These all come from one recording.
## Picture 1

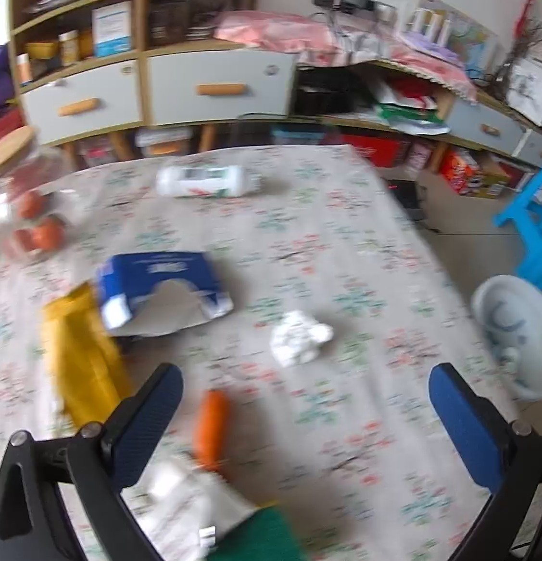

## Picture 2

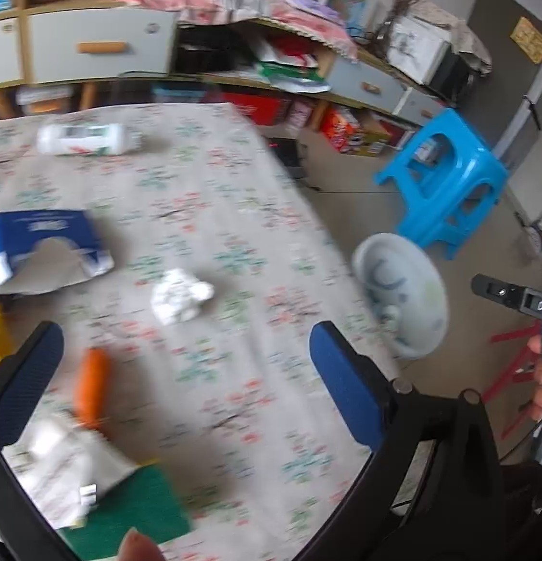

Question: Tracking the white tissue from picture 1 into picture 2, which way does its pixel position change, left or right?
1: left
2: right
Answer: 1

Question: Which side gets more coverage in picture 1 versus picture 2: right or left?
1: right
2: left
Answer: 2

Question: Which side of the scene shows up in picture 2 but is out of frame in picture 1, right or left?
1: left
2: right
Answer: 2

